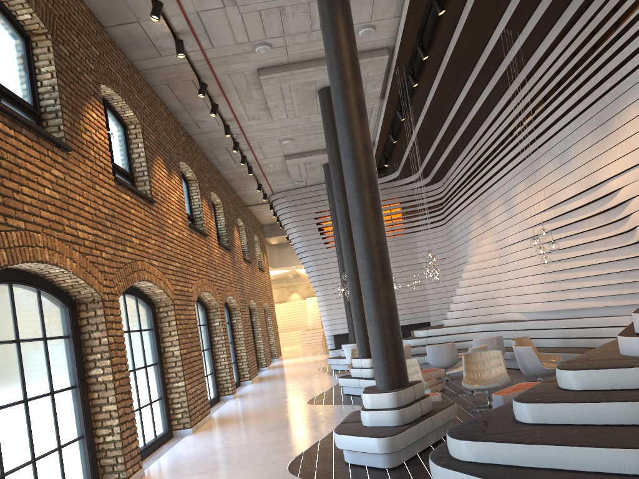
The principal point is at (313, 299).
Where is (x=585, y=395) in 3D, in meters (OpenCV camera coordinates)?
(2.08, 0.74, 4.21)

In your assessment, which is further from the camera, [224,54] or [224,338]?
[224,338]

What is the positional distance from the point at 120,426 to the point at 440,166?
12.5m

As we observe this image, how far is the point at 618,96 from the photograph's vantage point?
22.6 feet

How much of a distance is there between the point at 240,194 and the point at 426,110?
27.5ft

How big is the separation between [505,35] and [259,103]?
4889mm

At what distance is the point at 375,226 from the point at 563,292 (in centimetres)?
547

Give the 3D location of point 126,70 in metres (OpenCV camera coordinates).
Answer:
(-2.92, -3.58, 8.62)

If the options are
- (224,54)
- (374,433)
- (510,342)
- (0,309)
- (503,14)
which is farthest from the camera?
(510,342)

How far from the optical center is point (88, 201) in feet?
21.0

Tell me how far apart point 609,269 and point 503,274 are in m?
3.63

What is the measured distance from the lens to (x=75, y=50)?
21.9 feet

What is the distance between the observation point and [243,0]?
7.45 meters

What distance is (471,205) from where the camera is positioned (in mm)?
14152

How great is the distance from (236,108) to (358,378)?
6.06m

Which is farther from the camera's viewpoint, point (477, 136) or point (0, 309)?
point (477, 136)

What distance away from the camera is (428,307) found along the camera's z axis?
18334mm

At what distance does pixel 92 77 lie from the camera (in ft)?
23.3

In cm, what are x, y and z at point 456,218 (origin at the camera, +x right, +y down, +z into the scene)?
(415, -233, 1591)

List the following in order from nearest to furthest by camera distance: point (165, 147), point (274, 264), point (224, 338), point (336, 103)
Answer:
point (336, 103)
point (165, 147)
point (224, 338)
point (274, 264)

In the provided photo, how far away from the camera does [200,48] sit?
8.73 meters

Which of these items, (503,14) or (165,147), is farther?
(165,147)

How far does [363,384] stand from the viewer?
1025cm
